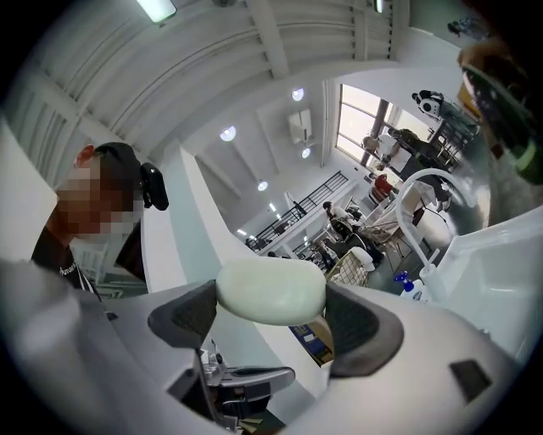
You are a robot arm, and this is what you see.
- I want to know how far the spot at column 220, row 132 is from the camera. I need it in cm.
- 113.9 cm
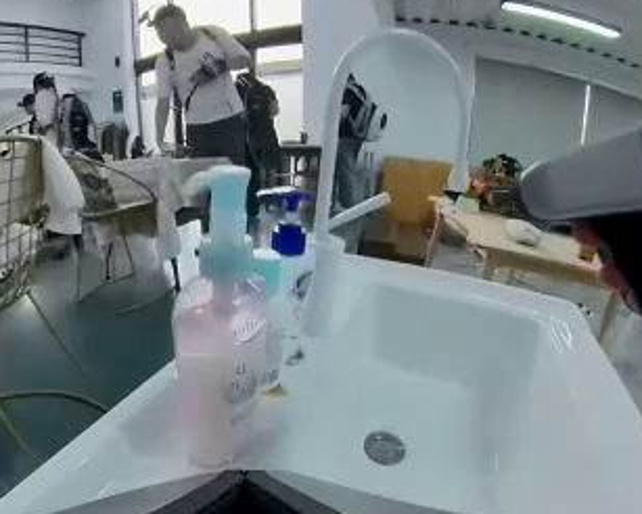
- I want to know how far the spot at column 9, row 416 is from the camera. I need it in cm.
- 58.1 cm
